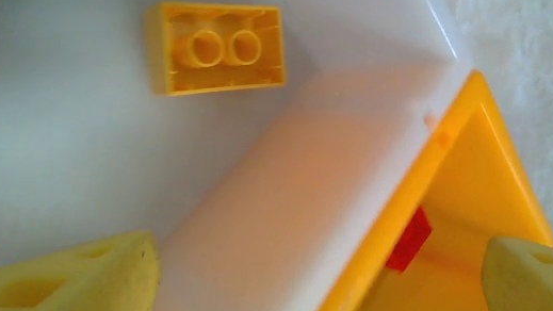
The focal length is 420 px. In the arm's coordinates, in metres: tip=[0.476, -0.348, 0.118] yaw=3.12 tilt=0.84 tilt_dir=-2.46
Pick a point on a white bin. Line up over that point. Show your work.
White bin: at (337, 195)
Spot straight below the gripper: (169, 197)
Error right in the picture ~ 0.027 m
Error up in the picture ~ 0.007 m
Picture right, in the arm's axes = (cos(yaw), sin(yaw)) = (cos(3.12), sin(3.12)) = (-1.000, 0.022)
Picture up, in the arm's axes = (-sin(yaw), cos(yaw)) = (-0.022, -1.000)
Move = error right * picture right + error up * picture up = 0.027 * (-1.000, 0.022) + 0.007 * (-0.022, -1.000) = (-0.027, -0.006) m
Goal = tip + move = (0.476, -0.348) + (-0.027, -0.006) = (0.449, -0.354) m
Distance to move = sqrt((-0.027)**2 + (-0.006)**2) = 0.028 m
Already lined up (within 0.02 m)? 0.028 >= 0.02, so no
